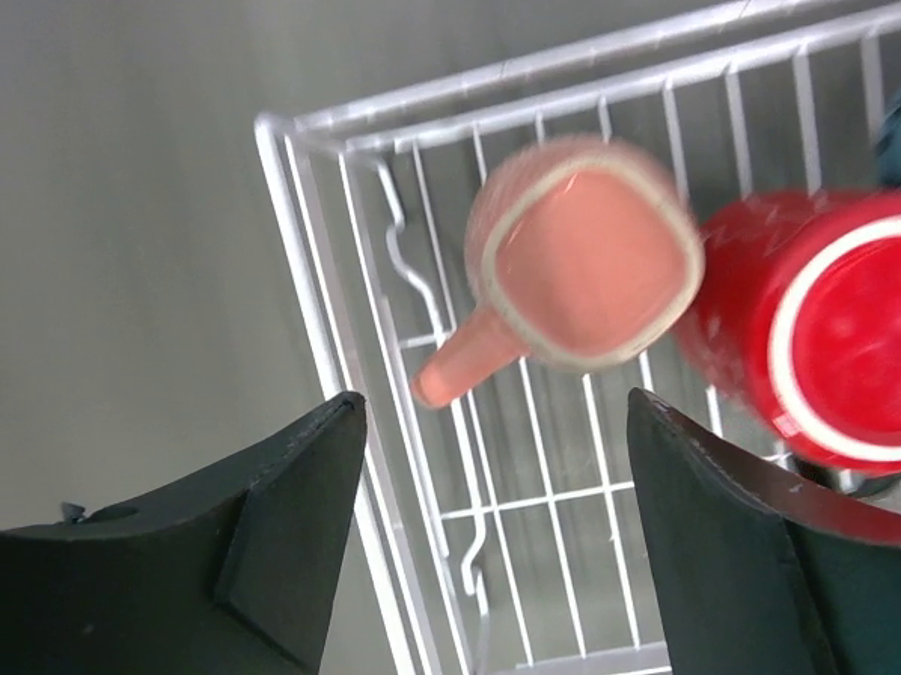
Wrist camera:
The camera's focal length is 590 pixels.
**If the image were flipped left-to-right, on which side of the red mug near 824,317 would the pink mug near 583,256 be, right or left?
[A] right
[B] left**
A

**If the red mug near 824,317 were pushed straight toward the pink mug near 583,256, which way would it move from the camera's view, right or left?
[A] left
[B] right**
A

